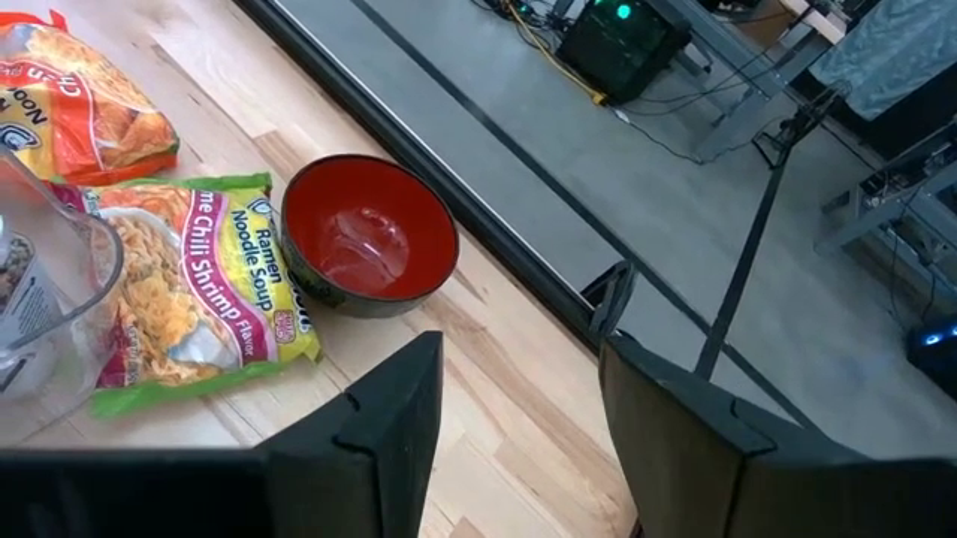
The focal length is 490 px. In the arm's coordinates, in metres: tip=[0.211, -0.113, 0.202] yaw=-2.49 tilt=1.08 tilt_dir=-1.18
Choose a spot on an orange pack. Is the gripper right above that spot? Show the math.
Orange pack: at (82, 105)
Going straight down, the gripper lands at: (325, 526)
Error right in the picture ≈ -0.196 m
Error up in the picture ≈ 0.208 m
Picture right, in the arm's axes = (cos(yaw), sin(yaw)) = (cos(-2.49), sin(-2.49)) = (-0.795, -0.606)
Picture up, in the arm's axes = (-sin(yaw), cos(yaw)) = (0.606, -0.795)
Move = error right × picture right + error up × picture up = -0.196 × (-0.795, -0.606) + 0.208 × (0.606, -0.795) = (0.282, -0.047) m
Goal = tip + move = (0.211, -0.113) + (0.282, -0.047) = (0.493, -0.160) m
Length of the move = √(0.282² + (-0.047)²) = 0.286 m
Lined up (within 0.02 m)? 0.286 ≥ 0.02, so no
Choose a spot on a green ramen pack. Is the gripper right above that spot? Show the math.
Green ramen pack: at (196, 284)
Going straight down, the gripper lands at: (325, 526)
Error right in the picture ≈ -0.100 m
Error up in the picture ≈ 0.106 m
Picture right, in the arm's axes = (cos(yaw), sin(yaw)) = (cos(-2.49), sin(-2.49)) = (-0.795, -0.606)
Picture up, in the arm's axes = (-sin(yaw), cos(yaw)) = (0.606, -0.795)
Move = error right × picture right + error up × picture up = -0.100 × (-0.795, -0.606) + 0.106 × (0.606, -0.795) = (0.144, -0.024) m
Goal = tip + move = (0.211, -0.113) + (0.144, -0.024) = (0.355, -0.137) m
Length of the move = √(0.144² + (-0.024)²) = 0.146 m
Lined up (within 0.02 m)? 0.146 ≥ 0.02, so no
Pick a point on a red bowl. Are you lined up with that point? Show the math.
Red bowl: at (370, 235)
Going straight down, the gripper lands at: (325, 526)
Error right in the picture ≈ -0.011 m (measured parallel to the ground, though from here the point appears right of the landing spot)
Error up in the picture ≈ 0.175 m
Picture right, in the arm's axes = (cos(yaw), sin(yaw)) = (cos(-2.49), sin(-2.49)) = (-0.795, -0.606)
Picture up, in the arm's axes = (-sin(yaw), cos(yaw)) = (0.606, -0.795)
Move = error right × picture right + error up × picture up = -0.011 × (-0.795, -0.606) + 0.175 × (0.606, -0.795) = (0.115, -0.132) m
Goal = tip + move = (0.211, -0.113) + (0.115, -0.132) = (0.326, -0.245) m
Length of the move = √(0.115² + (-0.132)²) = 0.175 m
Lined up (within 0.02 m)? 0.175 ≥ 0.02, so no
